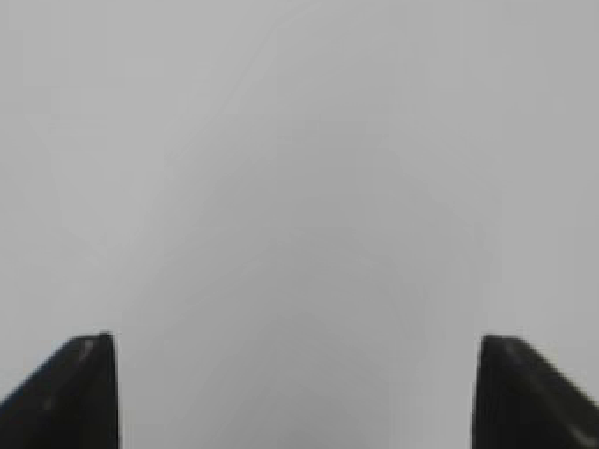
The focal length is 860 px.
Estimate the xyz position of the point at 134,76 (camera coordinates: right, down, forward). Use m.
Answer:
(-0.078, -0.070, 0.405)

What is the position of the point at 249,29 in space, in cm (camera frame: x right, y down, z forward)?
(-2.5, -9.6, 41.8)

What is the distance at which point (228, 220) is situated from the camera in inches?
14.69

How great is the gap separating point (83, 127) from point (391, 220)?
5.77 inches

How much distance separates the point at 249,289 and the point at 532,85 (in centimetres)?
16.6

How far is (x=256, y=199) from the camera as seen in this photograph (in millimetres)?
378

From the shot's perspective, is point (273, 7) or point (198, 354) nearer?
point (198, 354)

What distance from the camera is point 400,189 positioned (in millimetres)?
381

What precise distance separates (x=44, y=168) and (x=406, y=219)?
0.162 meters

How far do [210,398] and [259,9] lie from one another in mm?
195

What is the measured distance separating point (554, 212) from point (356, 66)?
11.3cm

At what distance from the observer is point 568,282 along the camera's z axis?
36.2 centimetres

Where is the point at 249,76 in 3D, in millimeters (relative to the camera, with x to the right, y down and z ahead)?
(-24, -70, 406)

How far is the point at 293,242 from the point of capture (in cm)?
37.0

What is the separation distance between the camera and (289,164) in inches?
15.17

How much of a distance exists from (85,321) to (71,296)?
1.2 cm

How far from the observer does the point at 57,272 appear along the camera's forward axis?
362 mm

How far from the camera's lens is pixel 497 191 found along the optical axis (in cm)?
38.1

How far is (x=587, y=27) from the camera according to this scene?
1.380ft
